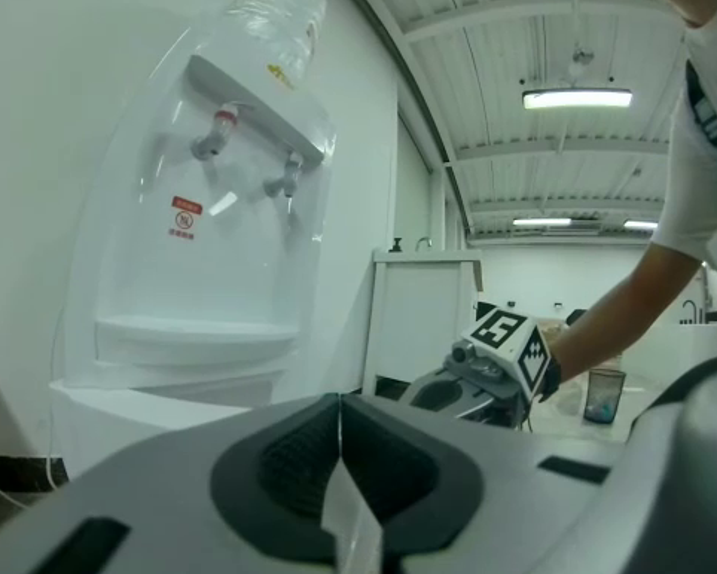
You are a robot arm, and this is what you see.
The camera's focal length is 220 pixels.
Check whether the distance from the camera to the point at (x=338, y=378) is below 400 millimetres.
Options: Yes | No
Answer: No
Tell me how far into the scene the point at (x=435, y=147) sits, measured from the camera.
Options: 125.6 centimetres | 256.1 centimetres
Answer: 256.1 centimetres
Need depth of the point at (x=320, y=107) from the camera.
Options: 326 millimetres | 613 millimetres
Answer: 326 millimetres
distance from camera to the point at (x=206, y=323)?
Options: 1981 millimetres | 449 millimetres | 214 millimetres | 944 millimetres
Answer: 214 millimetres
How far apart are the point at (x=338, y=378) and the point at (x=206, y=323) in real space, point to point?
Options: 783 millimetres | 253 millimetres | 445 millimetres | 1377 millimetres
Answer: 783 millimetres
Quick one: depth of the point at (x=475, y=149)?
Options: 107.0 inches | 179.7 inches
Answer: 107.0 inches
